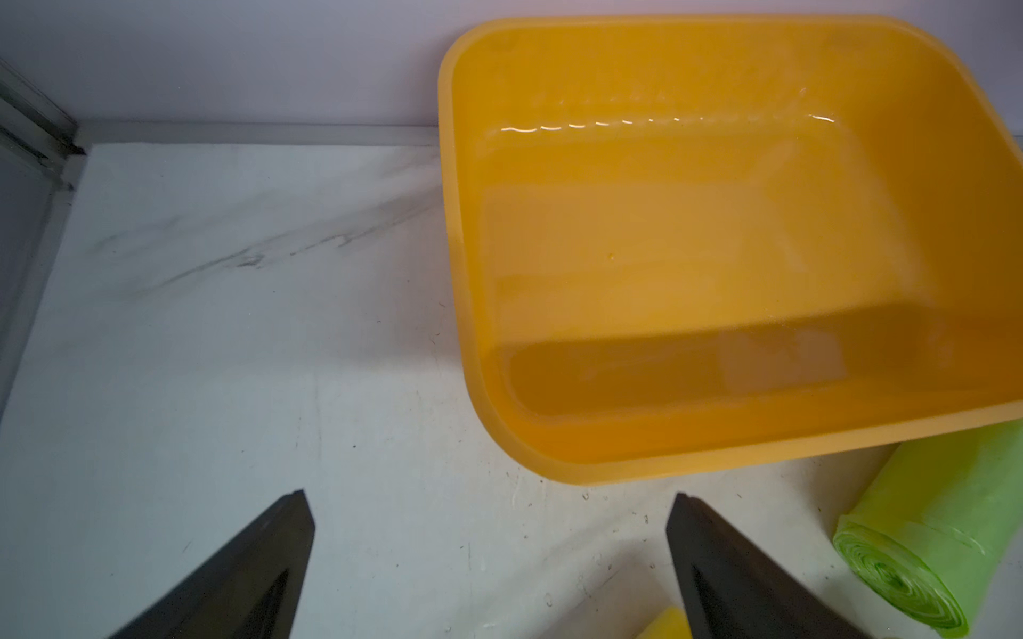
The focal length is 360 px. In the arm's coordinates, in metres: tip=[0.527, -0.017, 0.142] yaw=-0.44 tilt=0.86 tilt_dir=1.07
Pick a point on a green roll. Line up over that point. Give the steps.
Green roll: at (925, 533)
Going straight down, the gripper lands at: (490, 493)
Error right in the picture ≈ 0.212 m
Error up in the picture ≈ -0.016 m
Picture right, in the arm's axes = (cos(yaw), sin(yaw)) = (cos(-0.44), sin(-0.44)) = (0.905, -0.426)
Picture up, in the arm's axes = (-sin(yaw), cos(yaw)) = (0.426, 0.905)
Move = error right × picture right + error up × picture up = 0.212 × (0.905, -0.426) + (-0.016) × (0.426, 0.905) = (0.185, -0.105) m
Target = tip + move = (0.527, -0.017) + (0.185, -0.105) = (0.712, -0.122) m
Distance to move = √(0.185² + (-0.105)²) = 0.213 m
Lined up already (within 0.02 m)? 0.213 ≥ 0.02, so no
